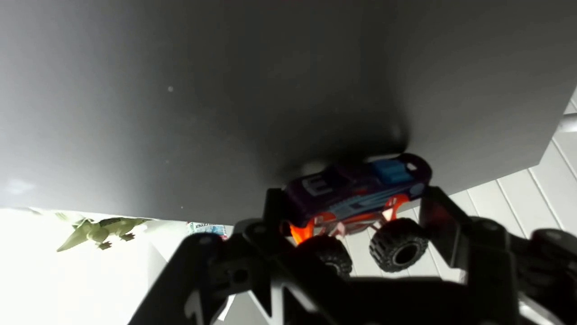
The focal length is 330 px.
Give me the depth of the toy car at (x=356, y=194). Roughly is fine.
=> In this image, the depth of the toy car at (x=356, y=194) is roughly 14 cm.
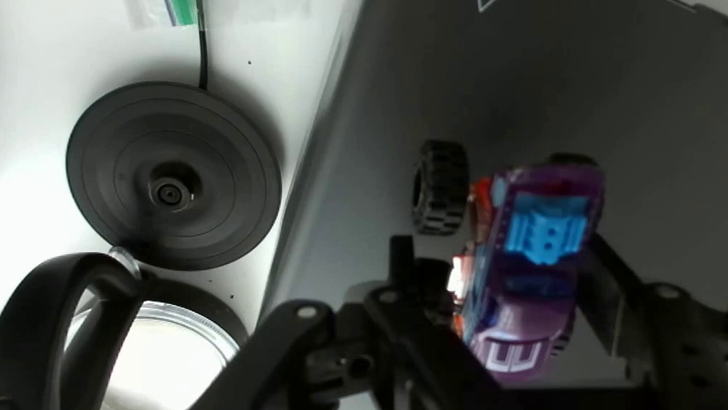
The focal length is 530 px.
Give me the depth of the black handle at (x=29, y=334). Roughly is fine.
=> In this image, the depth of the black handle at (x=29, y=334) is roughly 29 cm.
